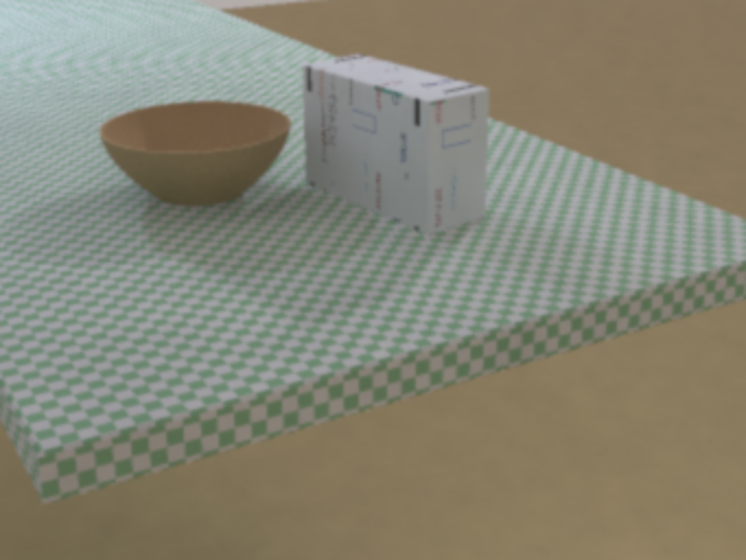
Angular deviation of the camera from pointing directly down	66 deg
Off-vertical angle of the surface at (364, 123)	0 deg
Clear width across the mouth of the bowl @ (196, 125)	6 inches
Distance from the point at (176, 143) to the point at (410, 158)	9 inches
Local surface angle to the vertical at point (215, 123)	28 deg
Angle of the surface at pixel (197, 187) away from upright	41 deg
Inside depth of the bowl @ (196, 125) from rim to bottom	2 inches
